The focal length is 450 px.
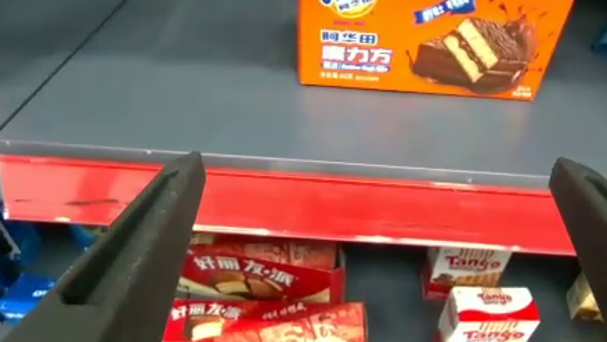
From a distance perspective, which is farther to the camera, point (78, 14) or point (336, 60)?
point (78, 14)

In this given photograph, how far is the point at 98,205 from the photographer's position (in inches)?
10.82

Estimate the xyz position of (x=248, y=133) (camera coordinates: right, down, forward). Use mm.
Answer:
(-32, -22, 278)

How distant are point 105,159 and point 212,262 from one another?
11.96 inches

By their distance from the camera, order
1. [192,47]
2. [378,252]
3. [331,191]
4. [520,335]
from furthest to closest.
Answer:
[378,252] → [520,335] → [192,47] → [331,191]

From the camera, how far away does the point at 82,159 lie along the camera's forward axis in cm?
26.8

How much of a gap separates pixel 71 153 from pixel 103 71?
0.087 meters

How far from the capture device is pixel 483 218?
10.38 inches

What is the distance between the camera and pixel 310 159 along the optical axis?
260 mm

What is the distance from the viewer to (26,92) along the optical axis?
12.49 inches

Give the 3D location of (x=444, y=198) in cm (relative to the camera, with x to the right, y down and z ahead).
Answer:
(8.3, 1.6, 25.8)

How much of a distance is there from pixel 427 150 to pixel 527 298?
0.344 metres

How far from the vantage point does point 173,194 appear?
0.350 ft

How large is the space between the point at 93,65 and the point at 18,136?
8.5 centimetres

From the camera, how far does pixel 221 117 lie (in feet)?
0.954

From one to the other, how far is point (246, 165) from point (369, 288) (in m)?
0.421

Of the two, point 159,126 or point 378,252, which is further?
point 378,252

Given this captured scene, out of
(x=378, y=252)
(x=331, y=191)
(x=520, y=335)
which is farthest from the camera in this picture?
(x=378, y=252)

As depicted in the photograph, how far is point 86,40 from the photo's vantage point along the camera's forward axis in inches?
14.61

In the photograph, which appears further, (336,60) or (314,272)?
(314,272)

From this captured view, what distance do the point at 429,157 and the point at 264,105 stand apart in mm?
111

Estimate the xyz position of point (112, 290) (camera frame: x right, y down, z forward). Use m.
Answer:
(-0.033, 0.021, 0.082)

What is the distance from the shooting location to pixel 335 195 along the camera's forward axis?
0.855 feet
